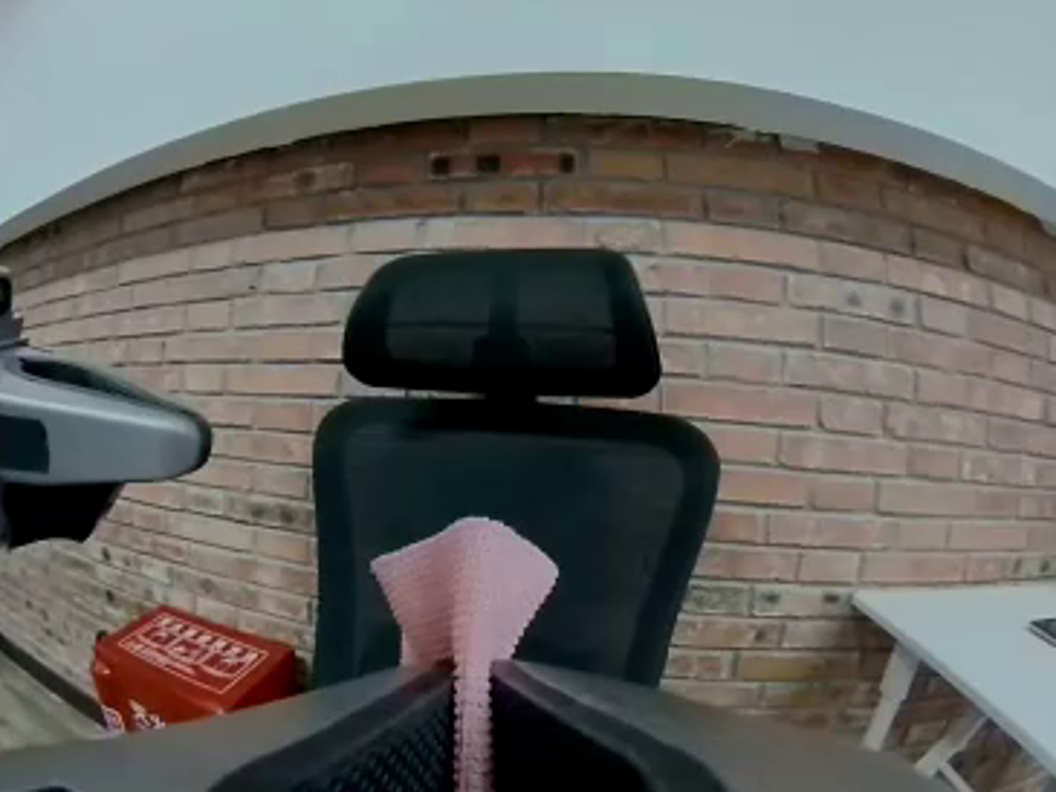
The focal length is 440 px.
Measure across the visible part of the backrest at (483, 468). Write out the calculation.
Real size ≈ 53.3 cm
Endpoints: (313, 468), (716, 468)
Apparent size = 716 − 313 = 403 px
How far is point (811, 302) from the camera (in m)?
0.538
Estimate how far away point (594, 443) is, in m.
0.533
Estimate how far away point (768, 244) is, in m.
0.544
